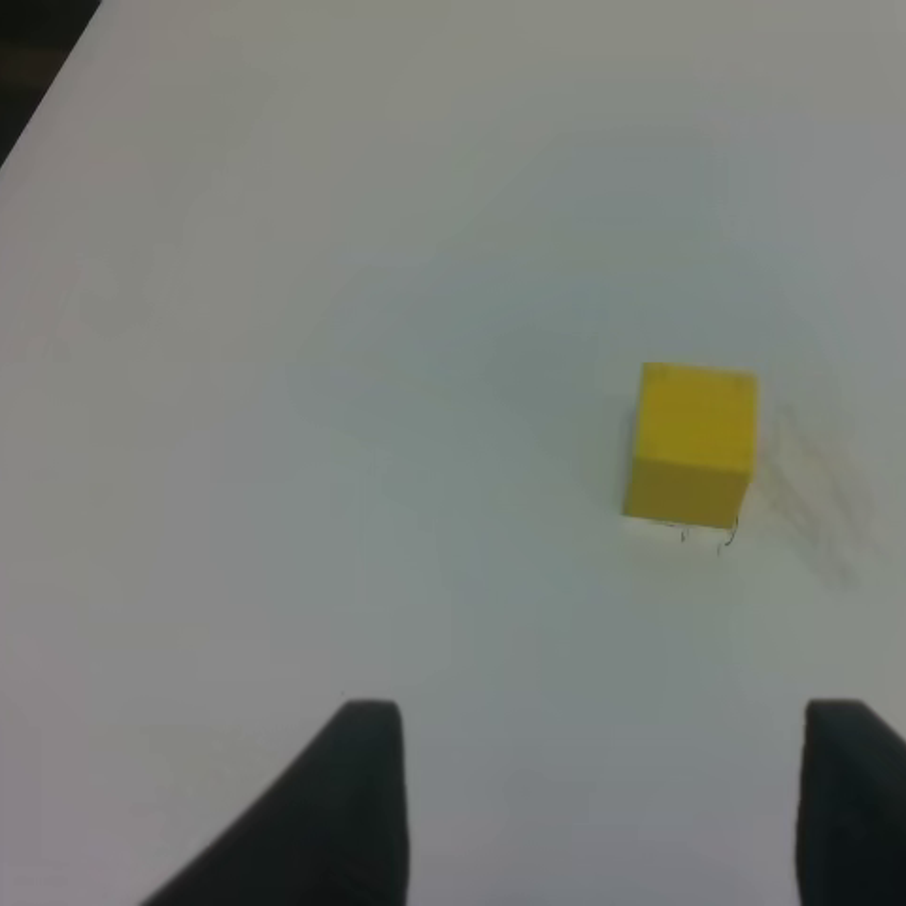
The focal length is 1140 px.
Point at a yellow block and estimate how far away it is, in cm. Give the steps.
Pixel: (695, 423)
Edges: (685, 521), (703, 369)
Span in the image = √((703 − 685)² + (521 − 369)²) = 153 px
Physical span ≈ 4.6 cm
Distance = focal length × physical span ÷ span in the image = 1140 × 4.6 ÷ 153 = 34.3 cm
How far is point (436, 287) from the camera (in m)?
0.39
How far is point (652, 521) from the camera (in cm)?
34.2
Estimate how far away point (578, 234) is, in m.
0.40
